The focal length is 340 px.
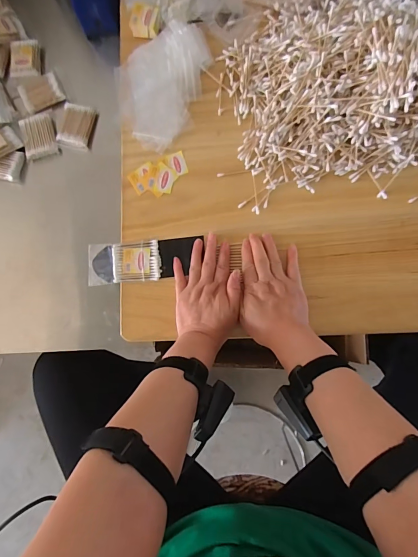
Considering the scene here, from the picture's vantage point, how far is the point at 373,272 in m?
0.499

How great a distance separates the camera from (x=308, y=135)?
0.504m

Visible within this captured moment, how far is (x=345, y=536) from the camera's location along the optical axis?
393mm

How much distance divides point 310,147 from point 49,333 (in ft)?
1.678

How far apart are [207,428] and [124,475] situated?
0.476 ft

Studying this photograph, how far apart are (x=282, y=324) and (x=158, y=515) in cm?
26.0

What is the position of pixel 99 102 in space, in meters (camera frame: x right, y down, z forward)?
(-0.220, -0.353, 0.679)

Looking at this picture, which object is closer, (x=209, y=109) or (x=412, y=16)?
(x=412, y=16)

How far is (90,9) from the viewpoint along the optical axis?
59.1 centimetres

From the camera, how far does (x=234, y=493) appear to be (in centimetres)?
54.4

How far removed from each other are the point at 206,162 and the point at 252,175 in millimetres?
80

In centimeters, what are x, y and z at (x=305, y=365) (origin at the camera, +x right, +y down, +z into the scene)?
(11.5, 10.3, 40.3)

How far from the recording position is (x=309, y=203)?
0.523m

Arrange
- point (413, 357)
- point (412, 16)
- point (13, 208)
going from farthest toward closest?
point (13, 208), point (413, 357), point (412, 16)

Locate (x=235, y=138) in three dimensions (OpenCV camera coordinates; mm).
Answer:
(42, -224, 544)

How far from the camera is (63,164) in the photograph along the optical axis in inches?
24.59

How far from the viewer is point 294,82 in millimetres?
485

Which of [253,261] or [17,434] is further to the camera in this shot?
[17,434]

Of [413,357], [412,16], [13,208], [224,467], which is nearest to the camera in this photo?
[412,16]

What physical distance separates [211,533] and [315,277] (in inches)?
13.83

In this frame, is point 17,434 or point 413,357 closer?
point 413,357

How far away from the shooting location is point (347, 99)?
47.2 cm

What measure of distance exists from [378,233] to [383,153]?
116 mm
